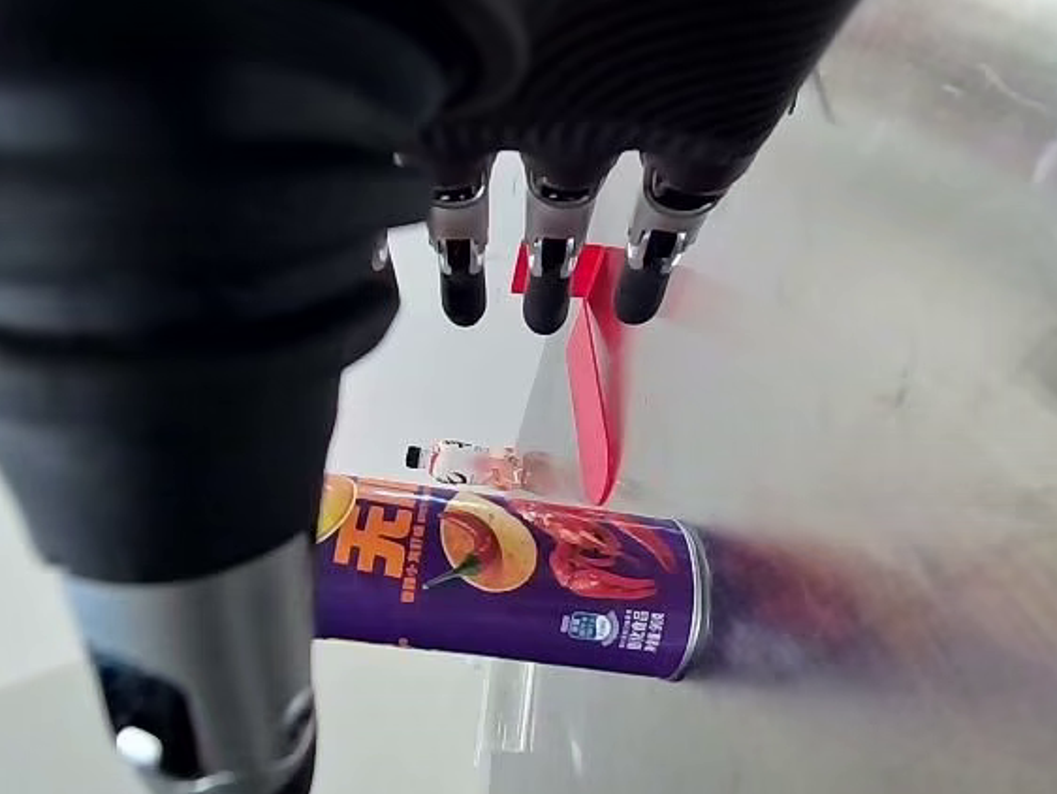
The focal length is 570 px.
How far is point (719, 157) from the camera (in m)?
0.088
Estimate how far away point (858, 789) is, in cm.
13.9
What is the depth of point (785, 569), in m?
0.180
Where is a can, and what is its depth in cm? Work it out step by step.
Position in the image: (422, 567)
Edge pixels: (504, 655), (522, 500)
Apparent size = √((522 - 504)² + (655 - 500)²) = 156 px
True size ≈ 6.2 cm
Distance = focal length · true size / apparent size = 570 · 6.2 / 156 = 22.7 cm
